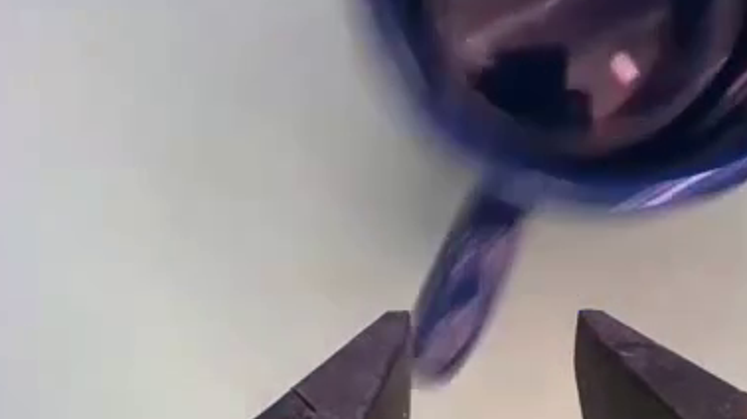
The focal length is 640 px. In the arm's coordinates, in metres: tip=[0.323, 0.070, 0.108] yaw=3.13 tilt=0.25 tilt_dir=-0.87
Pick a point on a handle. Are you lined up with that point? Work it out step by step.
Handle: at (461, 287)
Going straight down, the gripper lands at: (534, 235)
Offset right in the image ~ -0.015 m
Offset up in the image ~ -0.001 m
Image right, in the arm's axes = (cos(yaw), sin(yaw)) = (cos(3.13), sin(3.13)) = (-1.000, 0.012)
Image up, in the arm's axes = (-sin(yaw), cos(yaw)) = (-0.012, -1.000)
Move = offset right * image right + offset up * image up = -0.015 * (-1.000, 0.012) + (-0.001) * (-0.012, -1.000) = (0.015, 0.001) m
New position = tip + move = (0.323, 0.070) + (0.015, 0.001) = (0.338, 0.071) m
Length of the move = sqrt(0.015**2 + 0.001**2) = 0.015 m
Lined up (within 0.02 m)? 0.015 < 0.02, so yes
